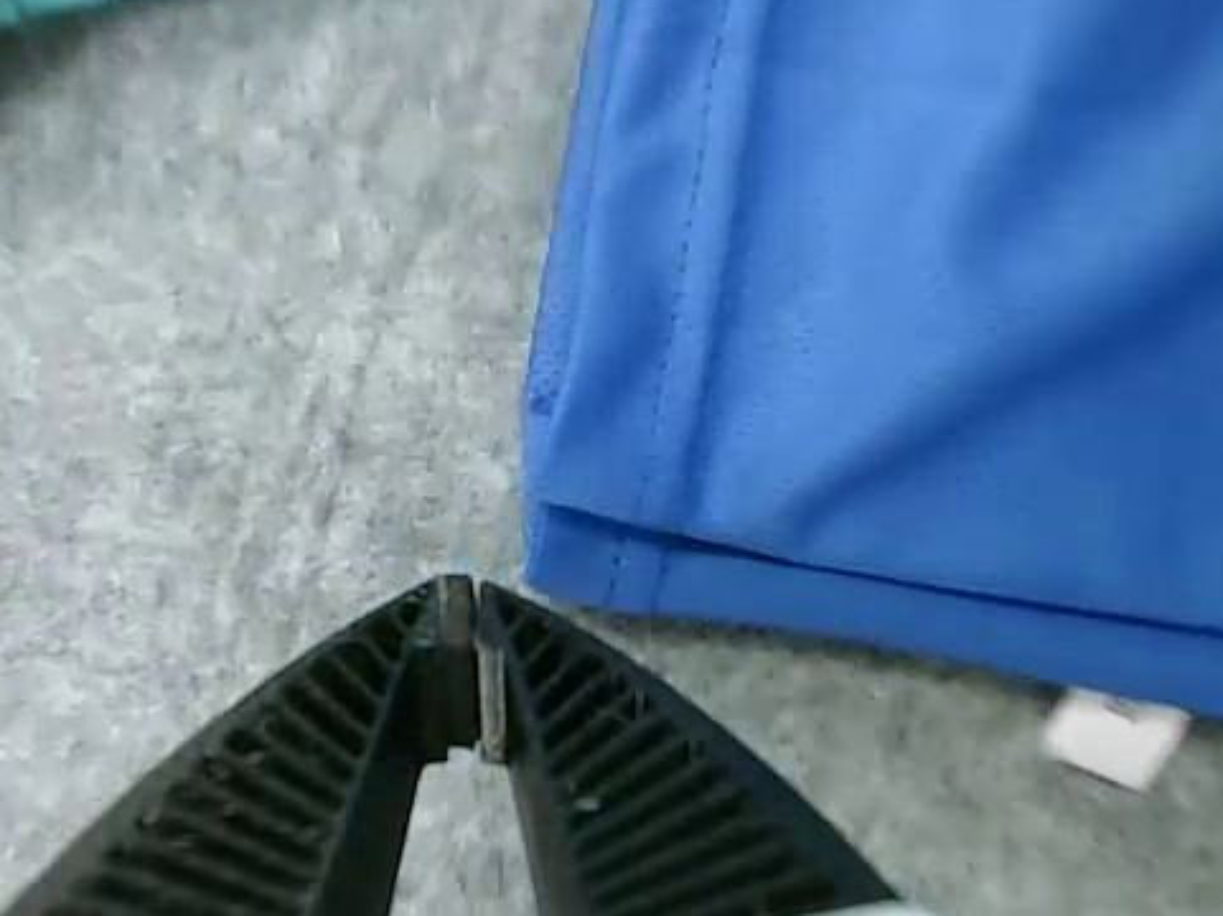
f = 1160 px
Before I do anything, I need to know how wide the small white tag is.
approx. 1 cm
Estimate depth: the small white tag.
approx. 14 cm
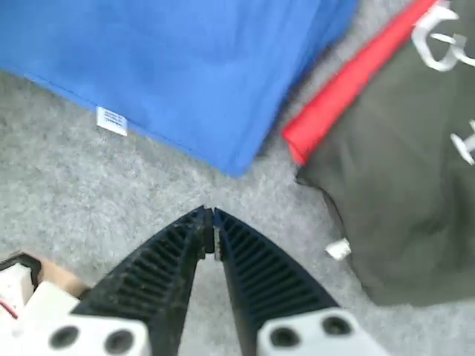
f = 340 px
Before I do anything, I need to know how wide the white label is.
approx. 1 cm
Estimate depth: the red shirt at (349, 89).
approx. 19 cm
